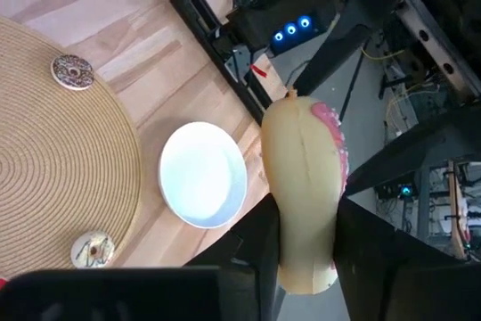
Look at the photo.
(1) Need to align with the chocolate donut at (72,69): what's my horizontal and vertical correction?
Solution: 29.2 centimetres left, 3.2 centimetres up
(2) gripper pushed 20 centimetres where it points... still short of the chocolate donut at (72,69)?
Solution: yes
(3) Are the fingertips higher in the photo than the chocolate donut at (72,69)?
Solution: no
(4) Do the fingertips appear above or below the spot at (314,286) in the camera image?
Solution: above
